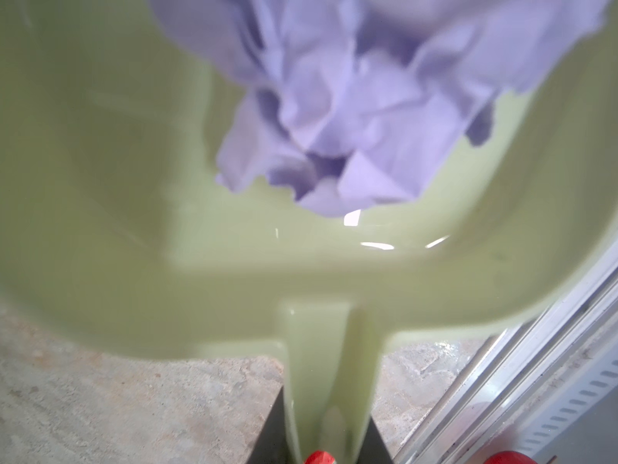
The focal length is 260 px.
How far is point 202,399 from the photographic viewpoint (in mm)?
185

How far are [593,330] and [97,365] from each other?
1.099 ft

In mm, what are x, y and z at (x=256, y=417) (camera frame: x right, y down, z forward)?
(-41, 136, 196)

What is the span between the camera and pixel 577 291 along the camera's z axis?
160mm

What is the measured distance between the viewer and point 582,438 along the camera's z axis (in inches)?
8.86

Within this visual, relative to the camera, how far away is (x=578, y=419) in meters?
0.212

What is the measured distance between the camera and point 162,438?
0.659ft

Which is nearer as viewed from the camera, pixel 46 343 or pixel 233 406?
pixel 46 343

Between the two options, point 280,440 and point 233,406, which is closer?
point 280,440

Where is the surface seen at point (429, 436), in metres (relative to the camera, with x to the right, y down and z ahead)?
(0.108, 0.170, 0.218)

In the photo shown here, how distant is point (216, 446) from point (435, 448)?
196mm

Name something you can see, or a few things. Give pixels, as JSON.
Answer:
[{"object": "purple scrap", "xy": [357, 101]}, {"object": "green dustpan", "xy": [76, 201]}]

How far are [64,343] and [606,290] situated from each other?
0.341 meters

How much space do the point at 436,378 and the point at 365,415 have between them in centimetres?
16.0

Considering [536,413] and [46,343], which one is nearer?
[46,343]

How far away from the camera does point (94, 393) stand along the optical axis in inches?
6.95

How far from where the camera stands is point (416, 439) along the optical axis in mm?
219

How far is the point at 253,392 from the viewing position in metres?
0.185
